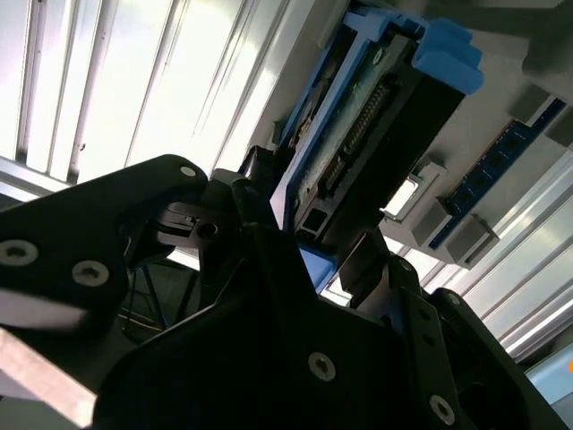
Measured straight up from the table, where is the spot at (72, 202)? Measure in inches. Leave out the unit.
7.5

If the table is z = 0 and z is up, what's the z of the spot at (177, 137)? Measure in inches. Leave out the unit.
0.0

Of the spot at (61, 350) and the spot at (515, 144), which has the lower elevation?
spot at (515, 144)

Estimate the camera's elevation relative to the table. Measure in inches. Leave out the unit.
10.1

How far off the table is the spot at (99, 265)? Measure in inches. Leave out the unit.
8.1

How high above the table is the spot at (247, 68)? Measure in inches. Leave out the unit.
0.0

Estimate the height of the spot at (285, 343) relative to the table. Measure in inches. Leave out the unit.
8.4

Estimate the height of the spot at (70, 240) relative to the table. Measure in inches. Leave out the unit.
8.0

